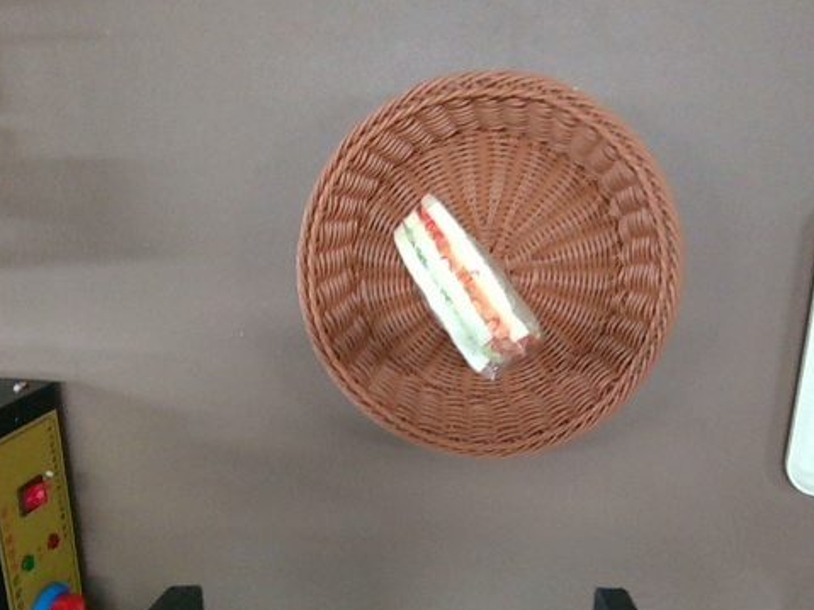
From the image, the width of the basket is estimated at 291 millimetres.
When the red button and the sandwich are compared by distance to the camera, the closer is the sandwich.
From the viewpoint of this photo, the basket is 508 millimetres away.
